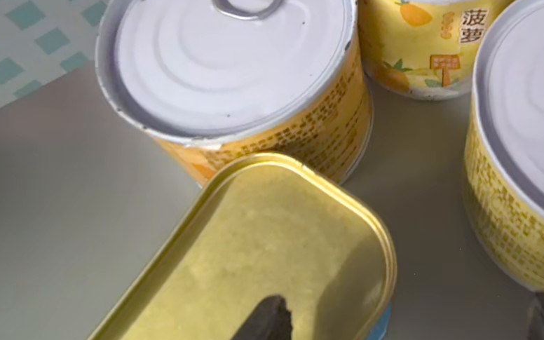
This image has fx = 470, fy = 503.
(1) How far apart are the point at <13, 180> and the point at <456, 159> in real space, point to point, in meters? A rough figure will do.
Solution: About 0.17 m
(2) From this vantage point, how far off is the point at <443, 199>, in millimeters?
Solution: About 167 mm
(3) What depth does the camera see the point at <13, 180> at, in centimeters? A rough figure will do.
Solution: About 22 cm
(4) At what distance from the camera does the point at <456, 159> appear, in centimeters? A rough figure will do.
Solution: About 17 cm
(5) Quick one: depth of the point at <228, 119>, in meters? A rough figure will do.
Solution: About 0.13 m
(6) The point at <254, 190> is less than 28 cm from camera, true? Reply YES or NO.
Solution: YES
